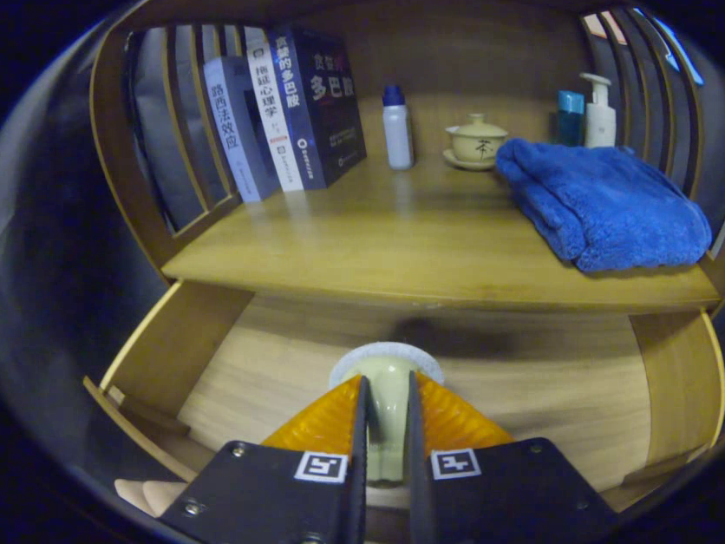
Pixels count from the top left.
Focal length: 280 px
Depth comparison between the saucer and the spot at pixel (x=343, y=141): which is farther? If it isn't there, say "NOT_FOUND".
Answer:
the spot at pixel (x=343, y=141)
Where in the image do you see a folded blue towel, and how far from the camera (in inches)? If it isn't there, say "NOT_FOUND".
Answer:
(x=604, y=205), 5.0 inches
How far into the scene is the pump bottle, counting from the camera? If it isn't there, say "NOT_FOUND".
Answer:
8.1 inches
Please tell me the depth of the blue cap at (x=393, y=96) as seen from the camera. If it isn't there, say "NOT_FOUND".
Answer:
11.7 inches
